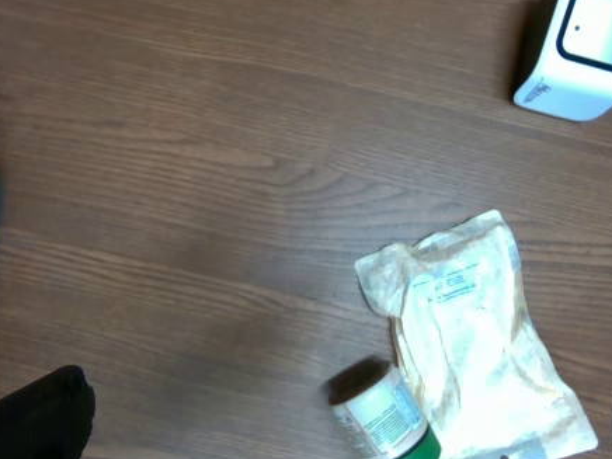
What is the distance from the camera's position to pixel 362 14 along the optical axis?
0.461 metres

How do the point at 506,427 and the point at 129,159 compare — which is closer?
the point at 506,427

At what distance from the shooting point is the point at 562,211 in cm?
44.4

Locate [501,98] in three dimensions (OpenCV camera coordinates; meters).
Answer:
(0.200, -0.133, 0.455)

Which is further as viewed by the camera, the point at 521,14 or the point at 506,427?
the point at 521,14

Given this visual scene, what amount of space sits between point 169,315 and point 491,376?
11.72 inches

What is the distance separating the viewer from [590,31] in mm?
389

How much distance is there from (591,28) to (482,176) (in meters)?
0.157

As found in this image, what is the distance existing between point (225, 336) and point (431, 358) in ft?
0.620

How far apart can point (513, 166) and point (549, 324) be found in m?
0.161

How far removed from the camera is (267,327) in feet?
1.392

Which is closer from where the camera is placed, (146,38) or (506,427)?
(506,427)

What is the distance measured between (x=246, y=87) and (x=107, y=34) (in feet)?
0.469

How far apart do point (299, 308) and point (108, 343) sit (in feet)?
0.574

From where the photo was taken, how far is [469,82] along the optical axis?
0.457 meters

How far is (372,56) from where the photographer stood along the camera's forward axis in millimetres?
457

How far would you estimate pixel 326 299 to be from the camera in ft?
1.406

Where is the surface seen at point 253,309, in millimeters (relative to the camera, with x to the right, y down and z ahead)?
(-48, 74, 426)

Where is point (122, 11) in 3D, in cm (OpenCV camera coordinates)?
(-17.8, -21.1, 45.4)

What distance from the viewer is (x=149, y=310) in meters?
0.423

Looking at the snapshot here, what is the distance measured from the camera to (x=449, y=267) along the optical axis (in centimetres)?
41.5
